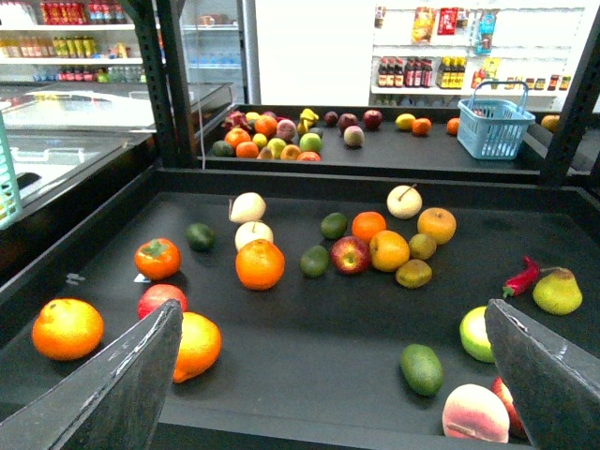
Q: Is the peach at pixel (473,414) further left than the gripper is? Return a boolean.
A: false
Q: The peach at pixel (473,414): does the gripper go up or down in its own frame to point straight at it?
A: The gripper should go down.
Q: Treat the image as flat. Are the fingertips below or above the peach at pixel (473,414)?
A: The fingertips appear above the peach at pixel (473,414) in the image.
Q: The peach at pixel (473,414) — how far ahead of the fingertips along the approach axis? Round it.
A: I'd say 0.19 m.
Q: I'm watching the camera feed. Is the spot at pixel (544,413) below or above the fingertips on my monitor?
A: The spot at pixel (544,413) appears below the fingertips in the image.
